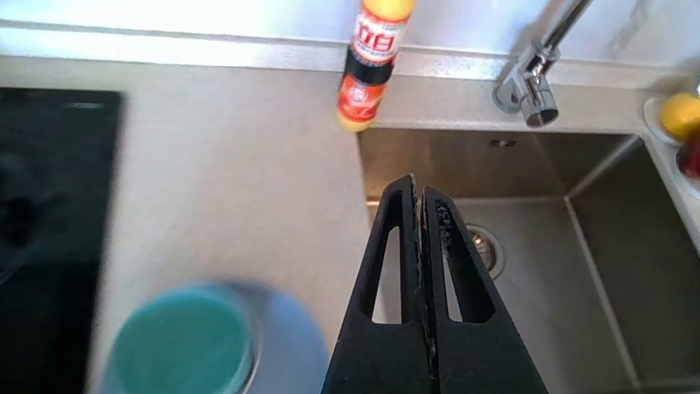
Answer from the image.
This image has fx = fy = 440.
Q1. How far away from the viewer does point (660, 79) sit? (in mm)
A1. 773 mm

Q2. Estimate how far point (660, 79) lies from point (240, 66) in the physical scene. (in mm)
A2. 737 mm

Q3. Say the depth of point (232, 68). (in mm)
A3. 634 mm

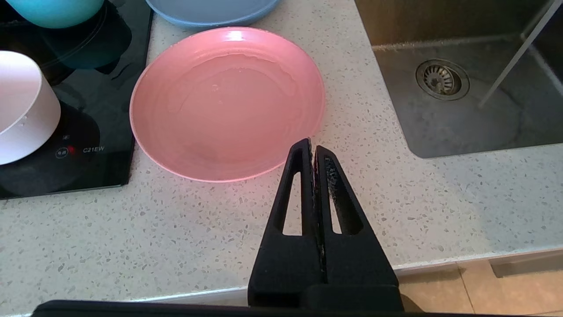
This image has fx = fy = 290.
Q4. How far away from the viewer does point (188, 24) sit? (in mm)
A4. 366 mm

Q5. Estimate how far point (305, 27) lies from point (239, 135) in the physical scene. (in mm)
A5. 191 mm

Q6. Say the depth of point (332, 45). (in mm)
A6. 372 mm

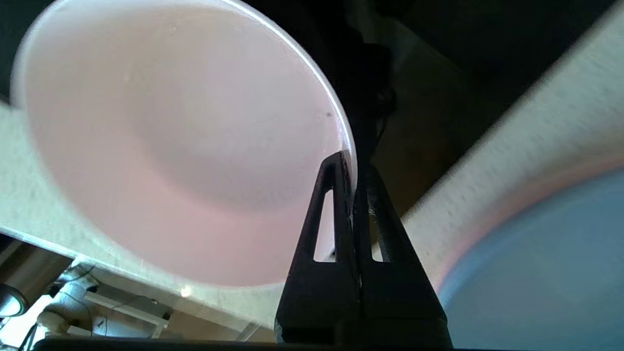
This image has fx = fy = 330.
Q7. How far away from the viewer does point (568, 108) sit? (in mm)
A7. 160 mm

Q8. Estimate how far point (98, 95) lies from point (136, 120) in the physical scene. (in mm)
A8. 21 mm

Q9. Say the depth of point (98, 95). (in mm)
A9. 160 mm

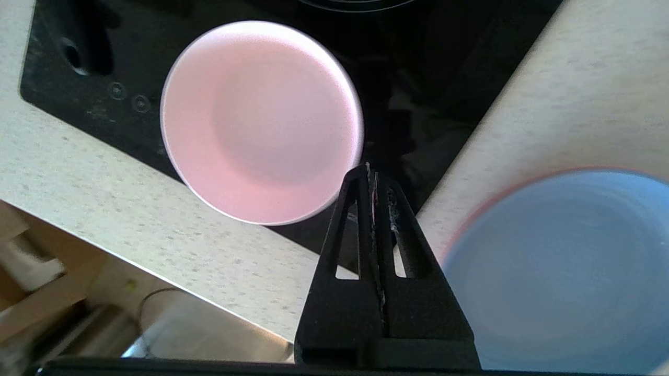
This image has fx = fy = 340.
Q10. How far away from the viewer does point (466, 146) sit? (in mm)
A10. 247 mm

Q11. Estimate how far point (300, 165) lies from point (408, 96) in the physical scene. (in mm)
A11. 91 mm

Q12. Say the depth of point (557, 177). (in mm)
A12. 242 mm

